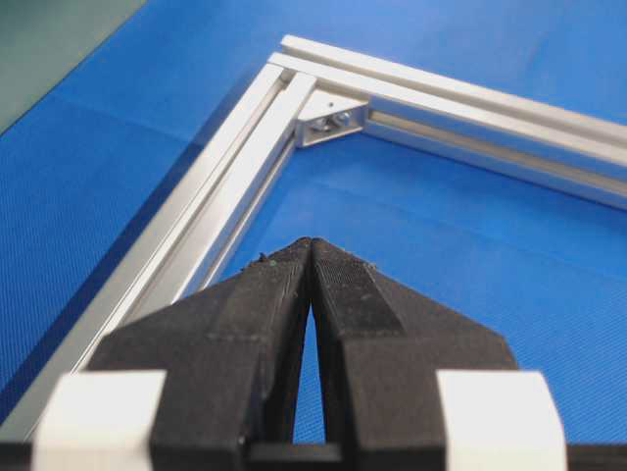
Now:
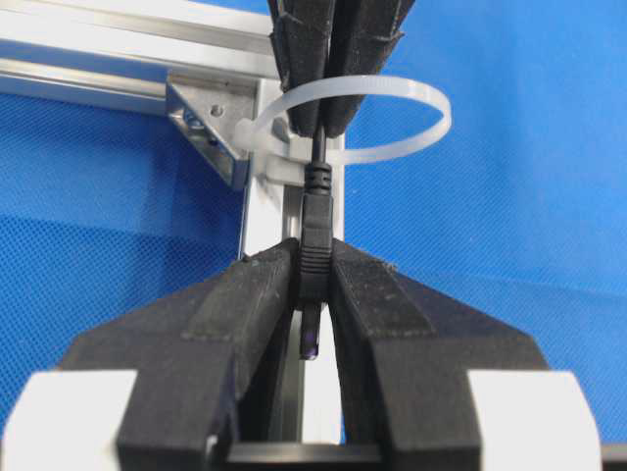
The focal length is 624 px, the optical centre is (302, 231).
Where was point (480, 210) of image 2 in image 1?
out of view
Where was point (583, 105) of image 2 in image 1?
out of view
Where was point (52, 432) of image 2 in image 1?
on the gripper
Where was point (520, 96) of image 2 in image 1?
out of view
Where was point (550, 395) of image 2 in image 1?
on the gripper
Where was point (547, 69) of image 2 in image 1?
out of view
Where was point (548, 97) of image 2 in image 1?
out of view
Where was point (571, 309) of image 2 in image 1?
out of view
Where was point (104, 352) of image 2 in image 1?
on the gripper
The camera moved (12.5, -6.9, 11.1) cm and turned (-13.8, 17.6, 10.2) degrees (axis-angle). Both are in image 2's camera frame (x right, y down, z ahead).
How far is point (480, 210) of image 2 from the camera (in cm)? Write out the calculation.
Same point in image 1: out of view, so can't triangulate
Estimated depth ≈ 23.7 cm
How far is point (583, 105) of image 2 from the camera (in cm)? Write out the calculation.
Same point in image 1: out of view, so can't triangulate
Estimated depth ≈ 27.4 cm
